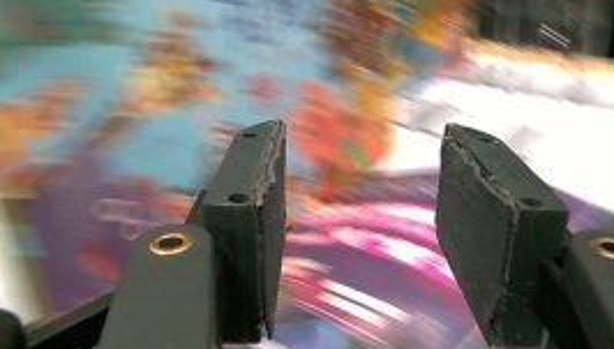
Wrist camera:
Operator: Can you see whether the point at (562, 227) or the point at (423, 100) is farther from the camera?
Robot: It's the point at (423, 100).
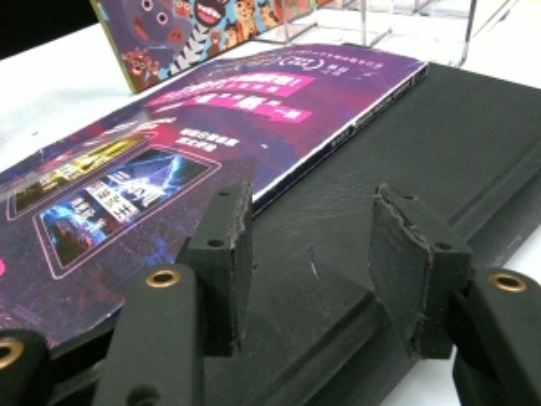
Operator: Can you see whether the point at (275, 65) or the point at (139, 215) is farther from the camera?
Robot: It's the point at (275, 65).
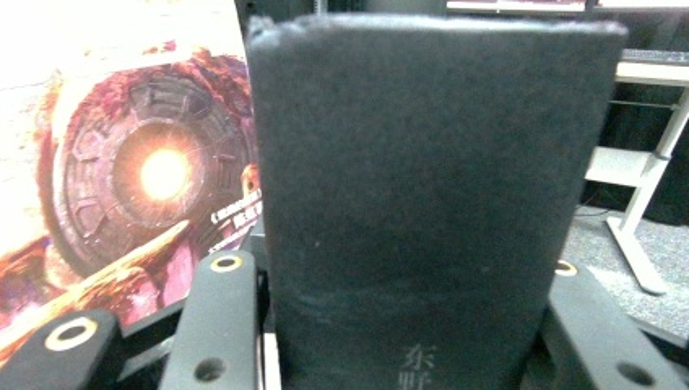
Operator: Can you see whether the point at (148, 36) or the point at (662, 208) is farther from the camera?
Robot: It's the point at (662, 208).
